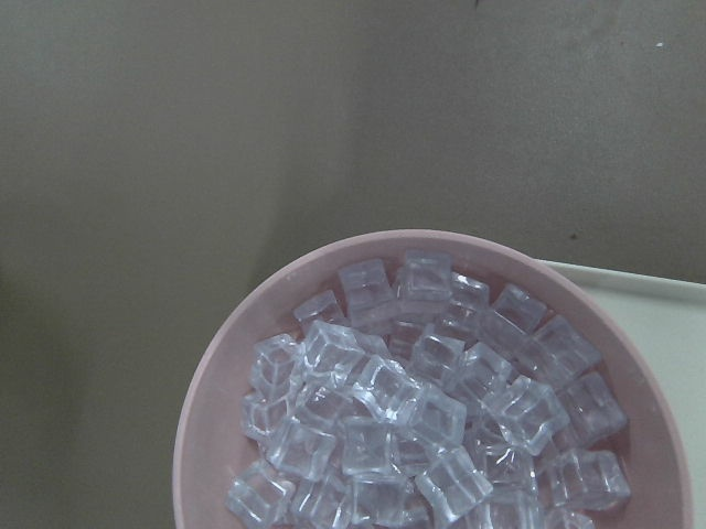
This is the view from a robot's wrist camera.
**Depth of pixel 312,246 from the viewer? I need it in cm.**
33 cm

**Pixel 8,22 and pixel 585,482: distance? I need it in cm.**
51 cm

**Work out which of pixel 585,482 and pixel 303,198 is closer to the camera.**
Pixel 585,482

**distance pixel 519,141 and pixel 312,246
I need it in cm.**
14 cm

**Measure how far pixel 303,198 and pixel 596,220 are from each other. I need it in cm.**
18 cm

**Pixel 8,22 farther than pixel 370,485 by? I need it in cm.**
17 cm

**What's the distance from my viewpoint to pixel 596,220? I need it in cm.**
29 cm

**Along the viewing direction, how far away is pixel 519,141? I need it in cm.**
31 cm

